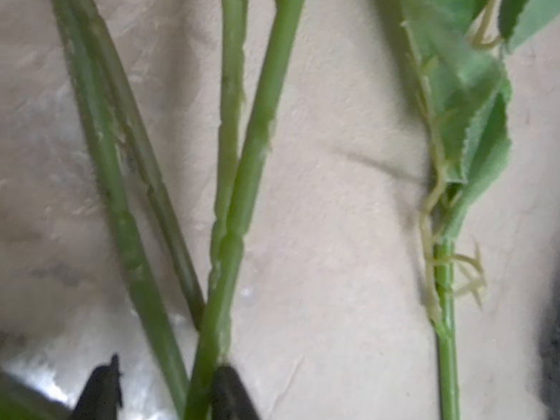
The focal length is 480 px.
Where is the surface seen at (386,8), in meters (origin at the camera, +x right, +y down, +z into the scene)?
(0.028, -0.052, 0.136)

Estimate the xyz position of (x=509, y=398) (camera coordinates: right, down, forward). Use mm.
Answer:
(76, 58, 205)

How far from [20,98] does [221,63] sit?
0.047m

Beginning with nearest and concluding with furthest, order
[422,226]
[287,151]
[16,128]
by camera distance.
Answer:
[16,128] < [287,151] < [422,226]

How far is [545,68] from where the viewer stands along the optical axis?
18.3 cm

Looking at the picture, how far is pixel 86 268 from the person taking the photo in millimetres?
104

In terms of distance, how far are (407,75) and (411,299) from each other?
0.064 metres

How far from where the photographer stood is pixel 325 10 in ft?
0.412

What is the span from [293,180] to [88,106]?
5.7 cm

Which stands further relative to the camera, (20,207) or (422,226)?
(422,226)

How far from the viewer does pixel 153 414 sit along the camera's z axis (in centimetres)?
12.2

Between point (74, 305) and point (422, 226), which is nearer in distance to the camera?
point (74, 305)

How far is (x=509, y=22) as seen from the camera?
0.129 m

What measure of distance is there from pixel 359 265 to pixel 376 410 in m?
0.044

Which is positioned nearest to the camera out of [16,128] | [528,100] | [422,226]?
[16,128]

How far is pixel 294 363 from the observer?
0.144 metres

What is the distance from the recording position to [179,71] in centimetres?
10.7

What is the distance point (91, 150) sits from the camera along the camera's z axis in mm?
98

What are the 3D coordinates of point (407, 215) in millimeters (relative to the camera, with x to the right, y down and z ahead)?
(35, 0, 157)

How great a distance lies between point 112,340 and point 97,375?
0.023 meters

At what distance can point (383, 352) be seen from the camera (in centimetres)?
16.4

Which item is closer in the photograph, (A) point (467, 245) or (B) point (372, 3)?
(B) point (372, 3)
